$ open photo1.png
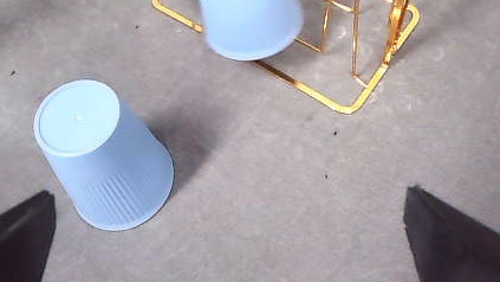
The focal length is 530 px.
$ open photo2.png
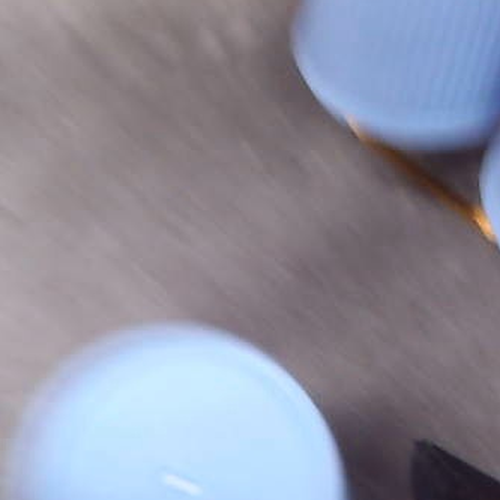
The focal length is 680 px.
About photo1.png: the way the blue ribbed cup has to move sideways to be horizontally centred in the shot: right.
